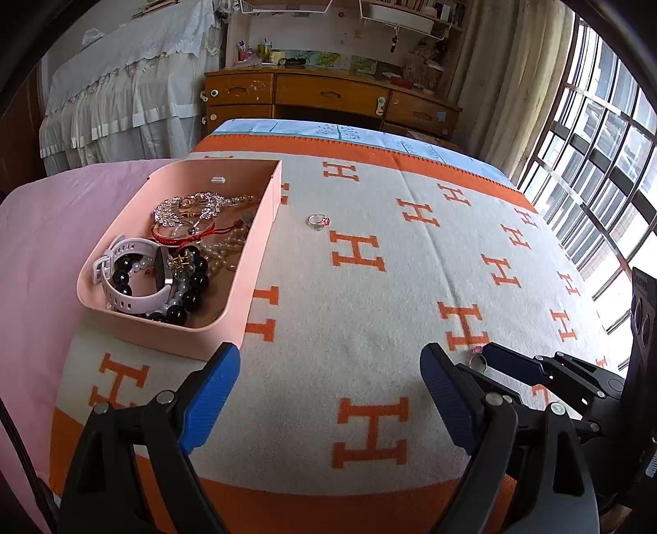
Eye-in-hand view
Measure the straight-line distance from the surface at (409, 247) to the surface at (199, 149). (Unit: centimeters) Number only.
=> 34.3
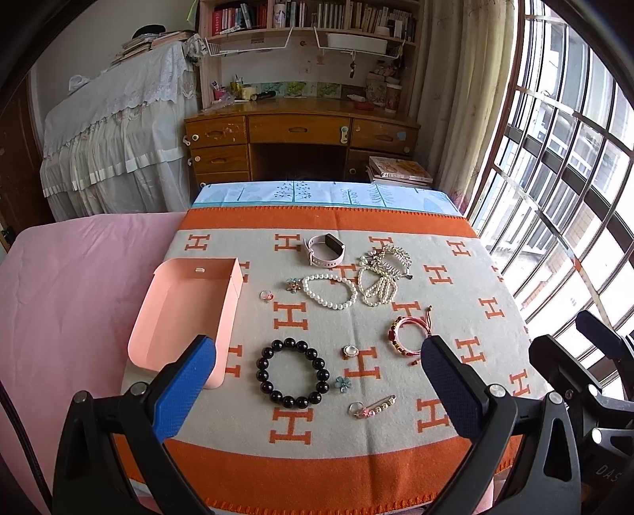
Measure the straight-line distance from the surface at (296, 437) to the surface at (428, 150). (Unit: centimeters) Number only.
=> 119.6
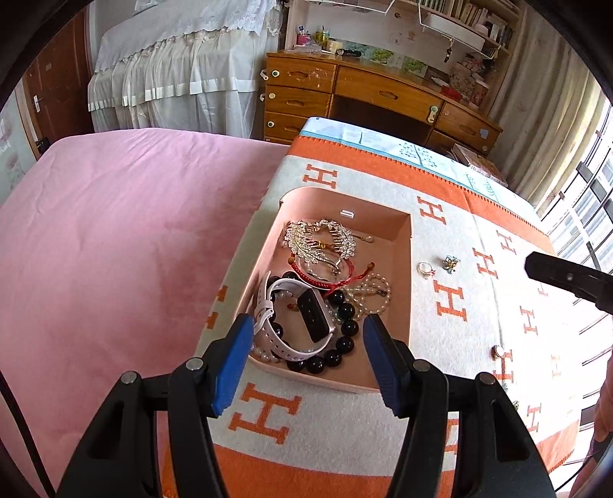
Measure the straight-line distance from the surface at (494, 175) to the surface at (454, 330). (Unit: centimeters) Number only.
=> 86.5
